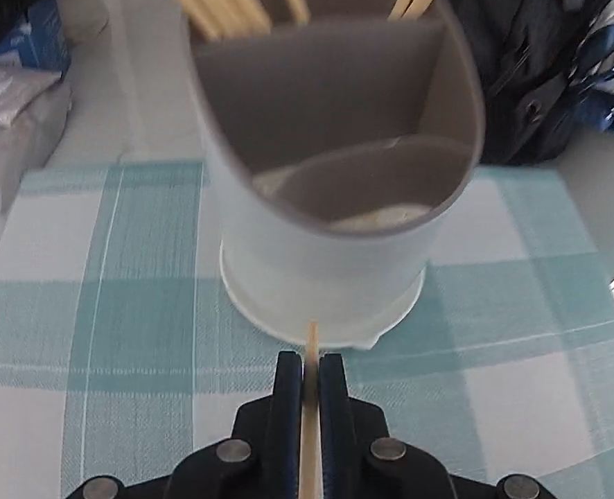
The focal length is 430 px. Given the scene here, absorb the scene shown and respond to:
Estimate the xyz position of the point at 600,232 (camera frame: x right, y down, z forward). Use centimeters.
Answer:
(33.3, -2.2, 40.3)

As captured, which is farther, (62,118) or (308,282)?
(62,118)

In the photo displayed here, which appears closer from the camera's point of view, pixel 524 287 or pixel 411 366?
pixel 411 366

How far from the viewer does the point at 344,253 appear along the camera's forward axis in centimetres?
14.9

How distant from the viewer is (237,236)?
17.0 centimetres

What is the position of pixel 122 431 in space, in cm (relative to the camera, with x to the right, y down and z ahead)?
(-9.3, 9.1, 18.7)

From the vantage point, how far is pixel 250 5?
146 millimetres

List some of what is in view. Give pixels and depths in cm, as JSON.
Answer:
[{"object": "teal checked tablecloth", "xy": [142, 346], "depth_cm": 21.6}, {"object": "white utensil holder", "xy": [329, 235], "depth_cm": 14.0}]

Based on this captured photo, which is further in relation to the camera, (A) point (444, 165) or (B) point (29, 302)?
(B) point (29, 302)

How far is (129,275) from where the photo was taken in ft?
0.79

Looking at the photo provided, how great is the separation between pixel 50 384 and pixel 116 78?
1124mm

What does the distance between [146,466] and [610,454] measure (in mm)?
263

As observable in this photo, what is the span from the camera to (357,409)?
8.8 cm

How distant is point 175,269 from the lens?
24.7 cm

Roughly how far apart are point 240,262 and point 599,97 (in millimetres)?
364

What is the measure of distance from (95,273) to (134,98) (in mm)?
947

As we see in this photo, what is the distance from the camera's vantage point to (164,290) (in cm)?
23.8

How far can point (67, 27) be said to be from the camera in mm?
1140
